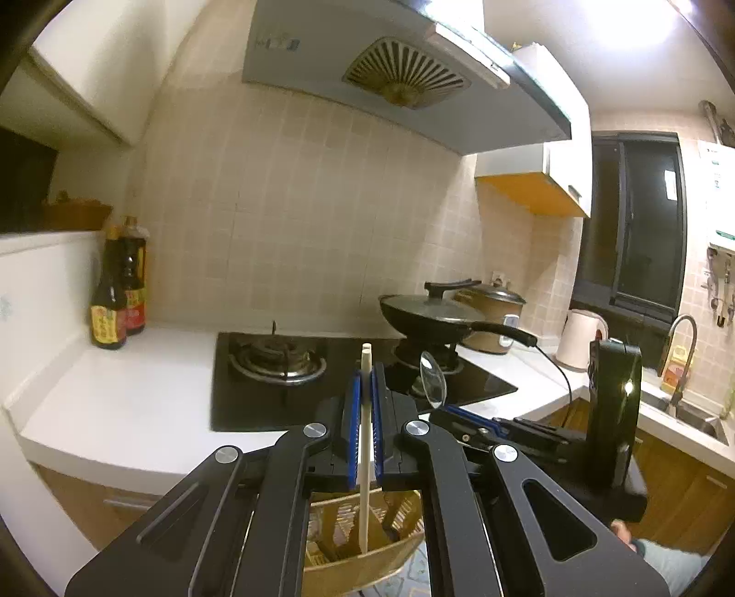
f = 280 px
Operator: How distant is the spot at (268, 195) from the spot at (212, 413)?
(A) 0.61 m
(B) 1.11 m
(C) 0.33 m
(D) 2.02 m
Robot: (A) 0.61 m
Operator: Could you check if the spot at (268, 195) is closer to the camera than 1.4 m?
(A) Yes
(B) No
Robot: (A) Yes
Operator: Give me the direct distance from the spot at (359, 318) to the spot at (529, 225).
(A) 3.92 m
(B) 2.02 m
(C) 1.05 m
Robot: (C) 1.05 m
